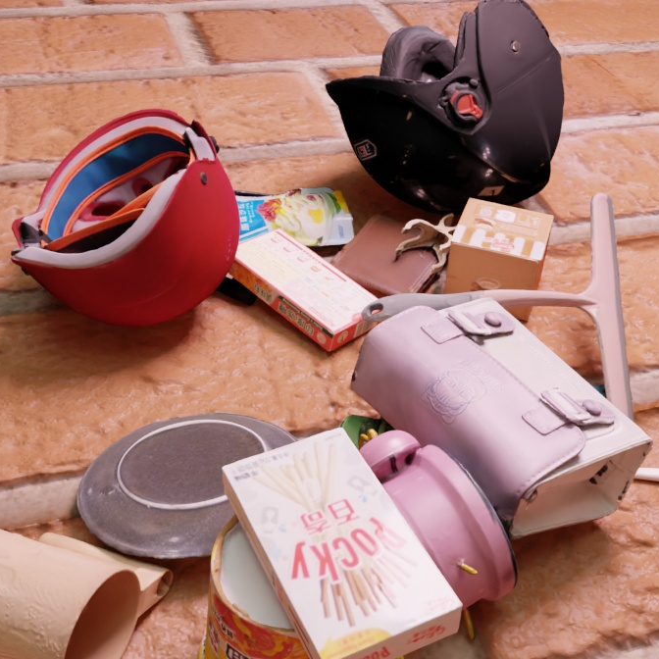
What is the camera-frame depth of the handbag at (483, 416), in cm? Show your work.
Opposite edges: (391, 315), (610, 514)
True size across the line of sight ≈ 23.1 cm
Apparent size = √((610 - 391)² + (514 - 315)²) = 296 px
Focal length ≈ 900 px
Depth = focal length · true size / apparent size = 900 · 23.1 / 296 = 70.2 cm
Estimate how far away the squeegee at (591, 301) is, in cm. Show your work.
Opposite edges: (362, 310), (623, 310)
True size across the line of sight ≈ 24.3 cm
Apparent size = 623 - 362 = 261 px
Depth = focal length · true size / apparent size = 900 · 24.3 / 261 = 83.8 cm
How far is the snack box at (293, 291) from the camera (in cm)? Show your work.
Opposite edges: (243, 240), (363, 333)
True size across the line of sight ≈ 15.1 cm
Apparent size = √((363 - 243)² + (333 - 240)²) = 152 px
Depth = focal length · true size / apparent size = 900 · 15.1 / 152 = 89.4 cm
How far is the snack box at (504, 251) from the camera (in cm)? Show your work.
Opposite edges: (450, 239), (549, 239)
True size across the line of sight ≈ 10.3 cm
Apparent size = 549 - 450 = 99 px
Depth = focal length · true size / apparent size = 900 · 10.3 / 99 = 93.6 cm
